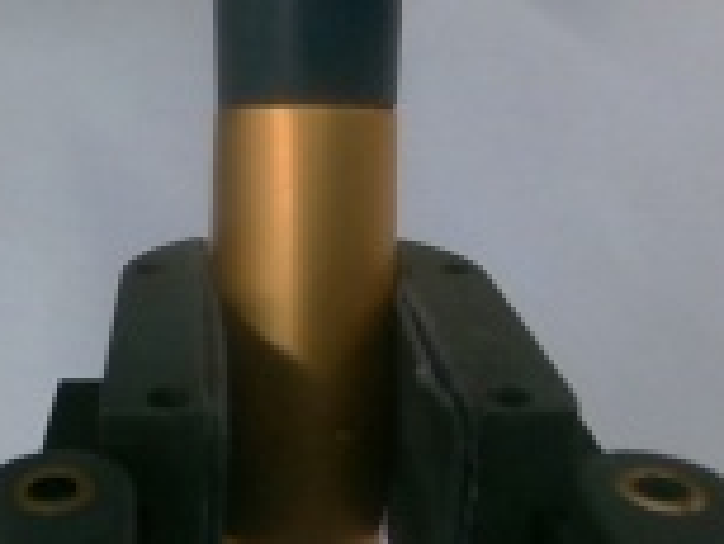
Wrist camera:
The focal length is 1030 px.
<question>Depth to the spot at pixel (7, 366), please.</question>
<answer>8.5 inches</answer>
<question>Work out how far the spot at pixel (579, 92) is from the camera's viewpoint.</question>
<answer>9.8 inches</answer>
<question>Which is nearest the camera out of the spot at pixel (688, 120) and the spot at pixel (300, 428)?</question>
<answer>the spot at pixel (300, 428)</answer>
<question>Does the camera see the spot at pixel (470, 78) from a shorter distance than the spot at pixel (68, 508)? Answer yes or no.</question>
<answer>no</answer>
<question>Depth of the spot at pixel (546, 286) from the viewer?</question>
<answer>8.6 inches</answer>
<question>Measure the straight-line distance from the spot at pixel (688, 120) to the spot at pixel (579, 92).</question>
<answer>1.0 inches</answer>
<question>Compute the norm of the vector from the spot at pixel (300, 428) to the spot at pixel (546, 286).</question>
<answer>5.6 inches</answer>
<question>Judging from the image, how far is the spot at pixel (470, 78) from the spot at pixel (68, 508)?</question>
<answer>8.0 inches</answer>
